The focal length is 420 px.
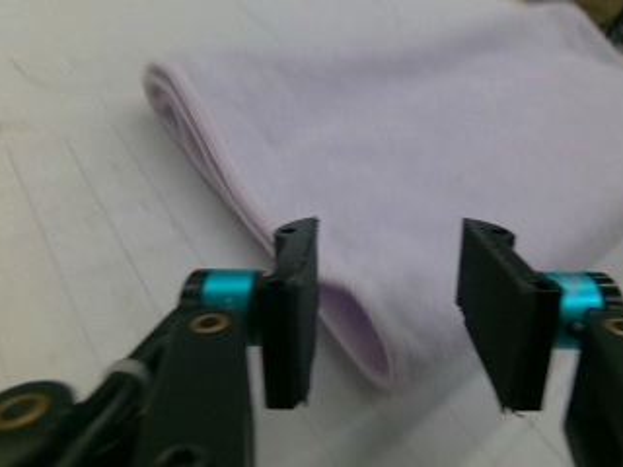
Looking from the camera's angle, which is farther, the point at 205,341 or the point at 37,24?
the point at 37,24

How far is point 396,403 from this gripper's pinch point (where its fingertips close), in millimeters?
47

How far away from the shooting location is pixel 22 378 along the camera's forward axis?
0.119m

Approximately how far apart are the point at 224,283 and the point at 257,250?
80 millimetres

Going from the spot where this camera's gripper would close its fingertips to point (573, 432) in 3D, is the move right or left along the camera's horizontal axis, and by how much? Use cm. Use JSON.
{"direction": "right", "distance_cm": 2.4}

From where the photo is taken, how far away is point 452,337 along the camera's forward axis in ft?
0.426

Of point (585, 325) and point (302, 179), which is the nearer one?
point (585, 325)

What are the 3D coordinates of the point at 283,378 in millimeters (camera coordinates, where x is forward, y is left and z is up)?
(74, 5, -25)

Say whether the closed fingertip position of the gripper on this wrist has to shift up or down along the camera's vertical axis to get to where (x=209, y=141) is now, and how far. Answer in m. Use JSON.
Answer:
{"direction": "up", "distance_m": 0.043}

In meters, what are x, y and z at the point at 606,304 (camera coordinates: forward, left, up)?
(0.072, -0.053, -0.013)

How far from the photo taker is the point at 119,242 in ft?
0.503

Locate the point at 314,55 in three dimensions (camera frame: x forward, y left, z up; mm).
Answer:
(223, -2, 94)

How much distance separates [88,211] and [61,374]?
0.206 feet

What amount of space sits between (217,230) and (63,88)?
11.3 cm

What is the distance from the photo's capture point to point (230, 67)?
0.201 meters

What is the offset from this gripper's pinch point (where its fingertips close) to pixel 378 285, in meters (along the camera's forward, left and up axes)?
(0.028, -0.003, -0.010)

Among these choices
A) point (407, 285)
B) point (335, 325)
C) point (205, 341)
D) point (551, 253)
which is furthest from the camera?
point (551, 253)

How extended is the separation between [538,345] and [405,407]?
0.068m

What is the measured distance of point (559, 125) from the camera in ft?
0.805

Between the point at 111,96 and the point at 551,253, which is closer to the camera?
the point at 551,253

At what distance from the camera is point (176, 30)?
26.6 centimetres

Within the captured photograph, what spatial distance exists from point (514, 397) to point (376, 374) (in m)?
0.053

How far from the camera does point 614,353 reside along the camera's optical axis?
0.194 feet

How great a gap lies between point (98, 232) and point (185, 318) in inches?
3.95

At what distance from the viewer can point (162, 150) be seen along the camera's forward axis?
0.622 ft

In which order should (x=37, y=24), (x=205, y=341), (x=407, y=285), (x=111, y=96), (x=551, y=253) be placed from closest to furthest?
(x=205, y=341), (x=407, y=285), (x=551, y=253), (x=111, y=96), (x=37, y=24)

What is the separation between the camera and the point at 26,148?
0.177 meters
